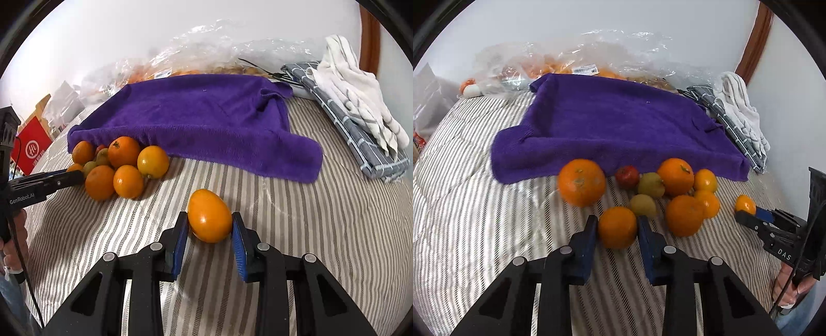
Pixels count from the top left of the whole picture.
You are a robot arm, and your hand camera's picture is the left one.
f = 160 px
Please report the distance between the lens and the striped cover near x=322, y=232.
0.108 meters
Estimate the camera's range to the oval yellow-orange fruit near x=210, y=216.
0.100 meters
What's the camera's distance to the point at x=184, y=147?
0.170 meters
